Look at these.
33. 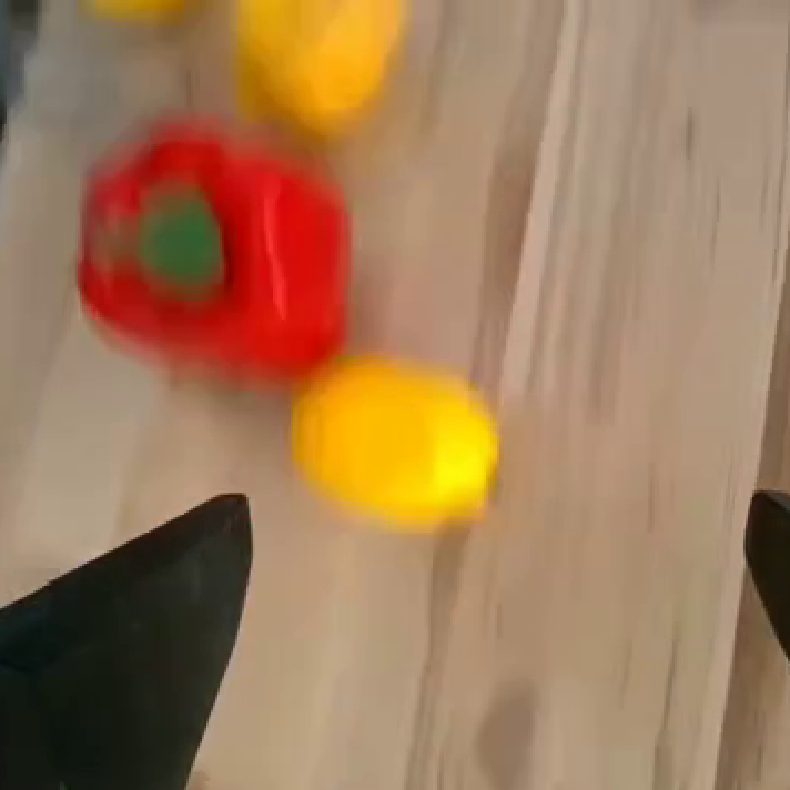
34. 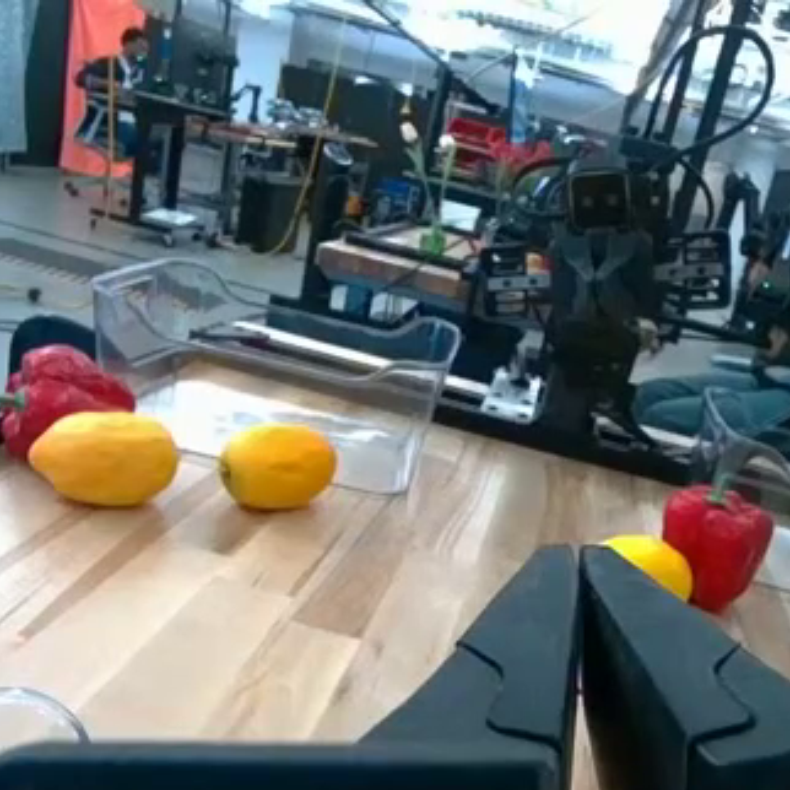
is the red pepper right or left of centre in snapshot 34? right
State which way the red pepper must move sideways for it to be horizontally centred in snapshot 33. right
